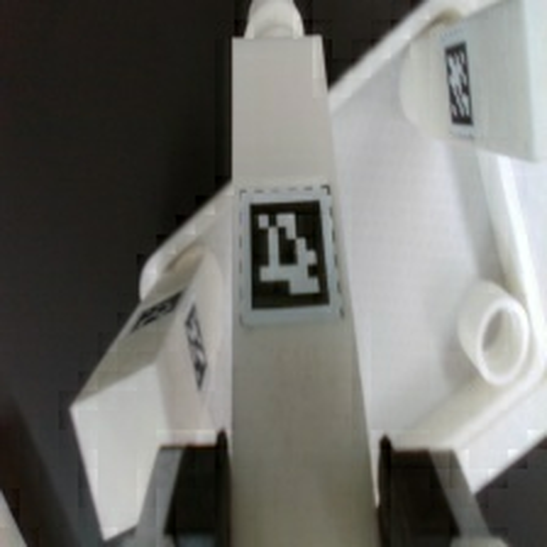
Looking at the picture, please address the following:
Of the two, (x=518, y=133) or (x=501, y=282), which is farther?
(x=501, y=282)

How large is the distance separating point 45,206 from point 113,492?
0.514ft

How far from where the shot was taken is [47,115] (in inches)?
9.77

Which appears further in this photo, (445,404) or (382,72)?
(445,404)

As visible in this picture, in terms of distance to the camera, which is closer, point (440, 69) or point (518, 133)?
point (518, 133)

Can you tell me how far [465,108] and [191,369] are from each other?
141 millimetres

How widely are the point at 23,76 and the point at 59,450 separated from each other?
14.5cm

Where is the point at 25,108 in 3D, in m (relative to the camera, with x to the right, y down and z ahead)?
(-0.161, -0.058, 0.248)

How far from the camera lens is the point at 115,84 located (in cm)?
24.7

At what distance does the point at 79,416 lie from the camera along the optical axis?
0.146 meters

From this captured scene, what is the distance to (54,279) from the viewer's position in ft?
0.856

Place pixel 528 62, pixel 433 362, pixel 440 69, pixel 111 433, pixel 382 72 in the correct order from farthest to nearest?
pixel 433 362 → pixel 382 72 → pixel 440 69 → pixel 111 433 → pixel 528 62

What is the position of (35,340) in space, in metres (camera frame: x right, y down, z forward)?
(-0.166, 0.028, 0.266)

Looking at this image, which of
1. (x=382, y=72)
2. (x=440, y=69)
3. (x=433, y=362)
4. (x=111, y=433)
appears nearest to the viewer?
(x=111, y=433)

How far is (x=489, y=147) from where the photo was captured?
0.512 feet

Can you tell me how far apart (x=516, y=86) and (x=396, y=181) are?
123 millimetres

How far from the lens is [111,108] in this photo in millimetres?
249

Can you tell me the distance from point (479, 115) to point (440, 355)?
13.3cm

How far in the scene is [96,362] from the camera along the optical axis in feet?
0.882

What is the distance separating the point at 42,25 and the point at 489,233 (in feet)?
0.980

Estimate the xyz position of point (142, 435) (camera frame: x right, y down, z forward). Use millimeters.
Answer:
(-51, 36, 147)

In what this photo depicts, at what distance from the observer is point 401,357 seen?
26.9 cm

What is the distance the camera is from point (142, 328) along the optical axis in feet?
0.593
